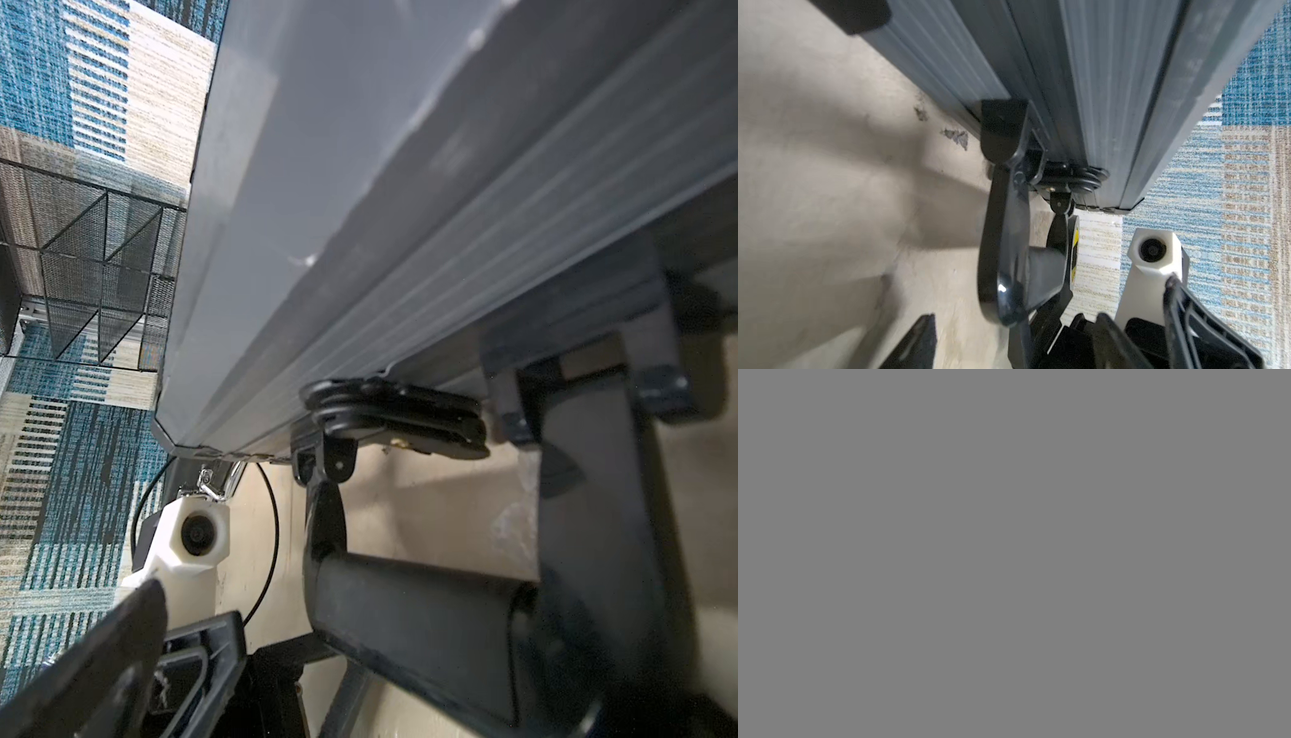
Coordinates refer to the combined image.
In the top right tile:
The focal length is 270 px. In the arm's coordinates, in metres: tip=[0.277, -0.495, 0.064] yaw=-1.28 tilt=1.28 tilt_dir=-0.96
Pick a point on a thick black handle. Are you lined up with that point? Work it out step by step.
Thick black handle: at (1006, 254)
Spot straight below the gripper: (913, 301)
Offset right in the image ≈ -0.016 m, ignoring height (the point only appears right of the landing spot because of the viewpoint)
Offset up in the image ≈ 0.032 m
Image right, in the arm's axes = (cos(yaw), sin(yaw)) = (cos(-1.28), sin(-1.28)) = (0.287, -0.958)
Image up, in the arm's axes = (-sin(yaw), cos(yaw)) = (0.958, 0.287)
Move = offset right × image right + offset up × image up = -0.016 × (0.287, -0.958) + 0.032 × (0.958, 0.287) = (0.026, 0.025) m
Goal = tip + move = (0.277, -0.495) + (0.026, 0.025) = (0.303, -0.470) m
Distance to move = √(0.026² + 0.025²) = 0.036 m
Lined up (within 0.02 m)? 0.036 ≥ 0.02, so no
